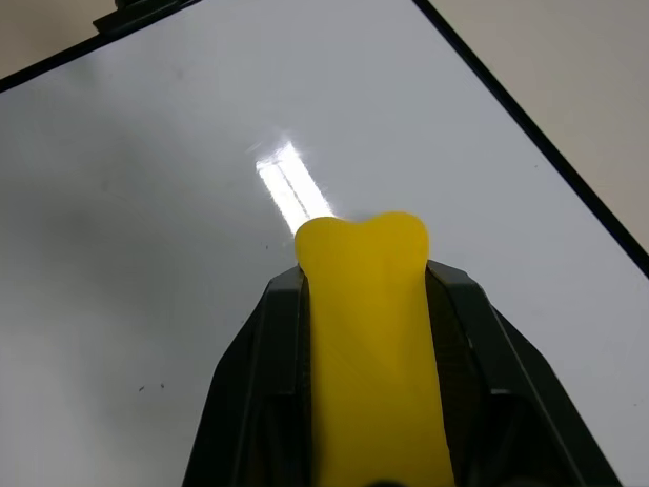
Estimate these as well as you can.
Taking point [413, 349] as the reference, point [134, 7] is farther away by 2.1 inches.
Looking through the camera, point [315, 90] is about 5.5 inches away.
The depth of point [445, 212] is 5.0 inches.
In the real scene, point [445, 212] and point [597, 212] are separated by 1.8 inches, point to point.
Point [297, 144] is at a depth of 5.3 inches.
From the viewpoint of this photo, point [289, 228] is 5.0 inches away.
Point [597, 212] is at a depth of 4.9 inches.
